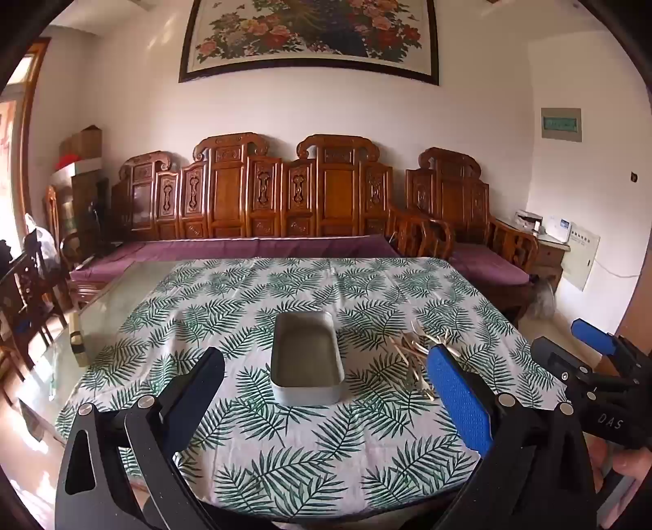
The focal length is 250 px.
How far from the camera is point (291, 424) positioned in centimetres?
35.3

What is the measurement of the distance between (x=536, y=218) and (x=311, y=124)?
188.1cm

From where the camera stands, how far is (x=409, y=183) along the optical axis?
1.524m

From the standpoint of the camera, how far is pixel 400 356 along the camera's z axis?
0.501m

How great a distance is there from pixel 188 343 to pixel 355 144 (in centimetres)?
144.8

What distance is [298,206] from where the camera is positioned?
151.6cm

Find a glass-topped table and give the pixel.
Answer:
(134, 285)

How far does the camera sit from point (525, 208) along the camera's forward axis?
1650mm

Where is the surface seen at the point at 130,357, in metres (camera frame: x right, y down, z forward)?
(-0.448, 0.183, 0.425)

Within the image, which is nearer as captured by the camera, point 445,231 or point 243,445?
point 243,445

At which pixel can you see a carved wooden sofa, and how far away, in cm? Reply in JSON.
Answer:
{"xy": [285, 196], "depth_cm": 149.5}

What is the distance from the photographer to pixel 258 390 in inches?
16.17

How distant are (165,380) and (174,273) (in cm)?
52.6

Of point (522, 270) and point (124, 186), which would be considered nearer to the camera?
point (522, 270)

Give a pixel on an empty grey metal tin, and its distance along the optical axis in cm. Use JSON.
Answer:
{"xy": [306, 359], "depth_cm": 48.7}

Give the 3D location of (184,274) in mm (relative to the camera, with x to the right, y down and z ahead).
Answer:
(-504, -12, 798)

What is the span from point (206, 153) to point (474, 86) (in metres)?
2.055

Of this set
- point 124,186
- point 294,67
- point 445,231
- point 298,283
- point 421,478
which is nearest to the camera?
point 421,478

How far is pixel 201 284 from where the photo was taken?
0.744 metres

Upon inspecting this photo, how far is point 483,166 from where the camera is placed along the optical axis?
151.9cm
